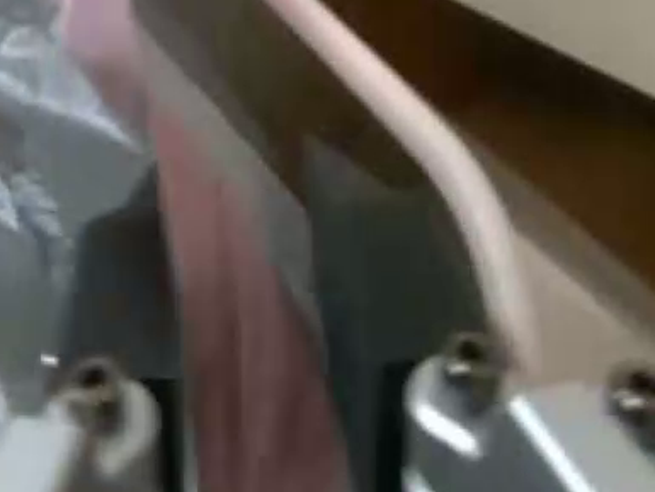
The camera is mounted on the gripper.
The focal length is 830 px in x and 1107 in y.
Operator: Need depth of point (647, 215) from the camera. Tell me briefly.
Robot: 26.3 in, roughly.
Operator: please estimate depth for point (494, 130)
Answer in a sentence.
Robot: The depth is 29.8 in.
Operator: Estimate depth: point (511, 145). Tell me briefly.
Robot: Somewhere near 29.2 in.
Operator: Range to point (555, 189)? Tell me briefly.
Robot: Estimated at 27.7 in.
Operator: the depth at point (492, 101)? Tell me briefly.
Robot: Maybe 30.6 in.
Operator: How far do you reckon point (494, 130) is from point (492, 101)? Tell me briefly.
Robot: roughly 1.2 in
